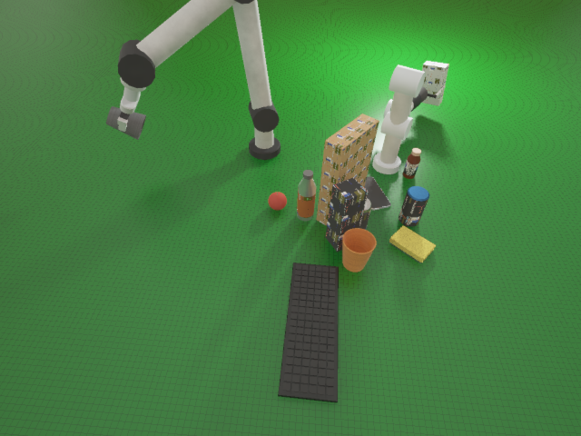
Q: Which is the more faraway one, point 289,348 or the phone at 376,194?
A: the phone at 376,194
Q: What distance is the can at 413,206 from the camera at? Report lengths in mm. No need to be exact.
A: ~1077mm
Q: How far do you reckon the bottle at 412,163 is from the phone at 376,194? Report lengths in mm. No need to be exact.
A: ~178mm
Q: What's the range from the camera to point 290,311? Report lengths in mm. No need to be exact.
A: ~913mm
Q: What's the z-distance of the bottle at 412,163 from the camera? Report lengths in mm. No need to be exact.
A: ~1261mm
